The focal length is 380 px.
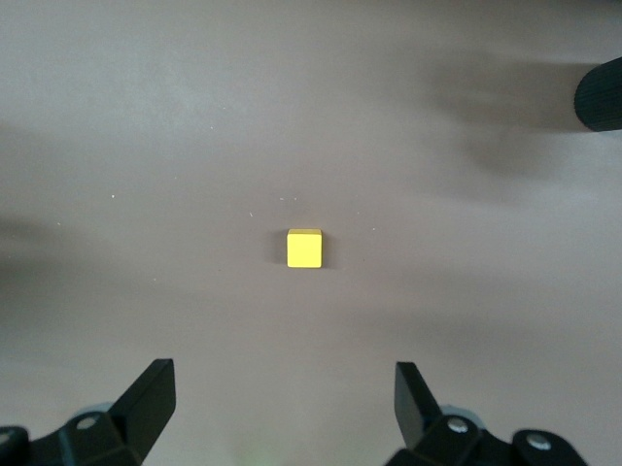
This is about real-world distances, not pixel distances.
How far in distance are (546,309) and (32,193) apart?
2.789ft

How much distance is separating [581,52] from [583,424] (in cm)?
60.8

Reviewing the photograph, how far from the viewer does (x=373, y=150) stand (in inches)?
22.47

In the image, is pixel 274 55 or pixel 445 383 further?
pixel 445 383

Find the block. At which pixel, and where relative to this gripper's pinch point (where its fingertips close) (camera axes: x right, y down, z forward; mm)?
(303,248), offset (-3, -40, 384)

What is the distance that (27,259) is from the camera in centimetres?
61.3

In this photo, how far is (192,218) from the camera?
595 mm

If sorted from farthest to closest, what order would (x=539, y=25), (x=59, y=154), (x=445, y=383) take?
(x=445, y=383) → (x=59, y=154) → (x=539, y=25)

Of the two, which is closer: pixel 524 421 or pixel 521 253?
pixel 521 253

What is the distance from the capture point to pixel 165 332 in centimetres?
63.1

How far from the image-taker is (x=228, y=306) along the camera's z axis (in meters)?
0.62

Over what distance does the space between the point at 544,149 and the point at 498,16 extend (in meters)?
0.20

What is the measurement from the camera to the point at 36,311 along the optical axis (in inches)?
24.77

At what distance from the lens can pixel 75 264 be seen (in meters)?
0.61

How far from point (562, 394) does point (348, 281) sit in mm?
420

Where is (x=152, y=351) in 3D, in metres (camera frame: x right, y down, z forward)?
(-0.275, 0.201, 0.638)

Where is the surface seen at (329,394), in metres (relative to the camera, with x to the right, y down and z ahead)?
(0.028, 0.276, 0.646)

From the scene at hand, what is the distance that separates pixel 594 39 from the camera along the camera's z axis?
1.757 ft
